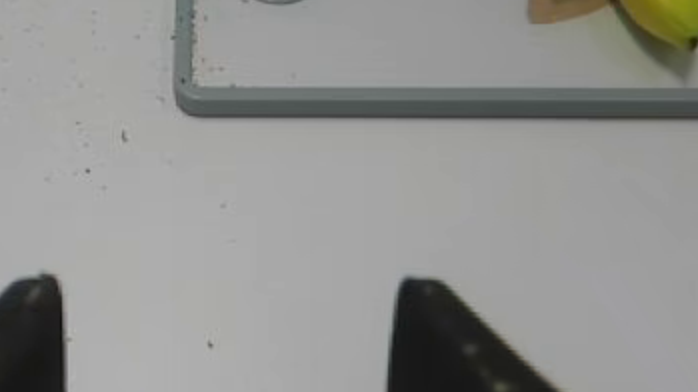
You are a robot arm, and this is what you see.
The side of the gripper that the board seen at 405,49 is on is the right.
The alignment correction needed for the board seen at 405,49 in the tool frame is 82 mm right and 60 mm down.
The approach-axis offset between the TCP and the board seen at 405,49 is 308 mm.
